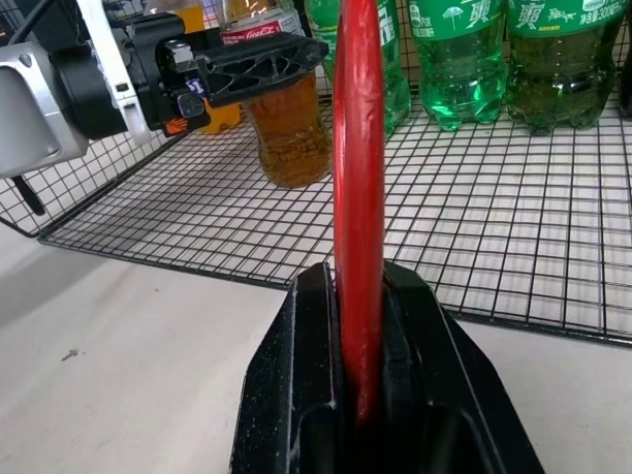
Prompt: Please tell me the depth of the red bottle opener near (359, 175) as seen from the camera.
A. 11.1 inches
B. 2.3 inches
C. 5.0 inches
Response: B. 2.3 inches

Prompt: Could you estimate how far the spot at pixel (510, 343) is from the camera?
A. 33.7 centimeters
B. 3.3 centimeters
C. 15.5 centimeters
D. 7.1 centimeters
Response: C. 15.5 centimeters

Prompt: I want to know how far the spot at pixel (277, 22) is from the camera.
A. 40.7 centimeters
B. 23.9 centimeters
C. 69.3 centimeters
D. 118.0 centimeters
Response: B. 23.9 centimeters

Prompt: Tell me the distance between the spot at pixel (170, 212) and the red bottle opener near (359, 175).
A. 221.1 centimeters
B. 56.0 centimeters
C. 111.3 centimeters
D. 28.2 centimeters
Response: D. 28.2 centimeters

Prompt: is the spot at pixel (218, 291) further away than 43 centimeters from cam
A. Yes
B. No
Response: B. No

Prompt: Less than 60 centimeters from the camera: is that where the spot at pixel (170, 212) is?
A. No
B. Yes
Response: B. Yes

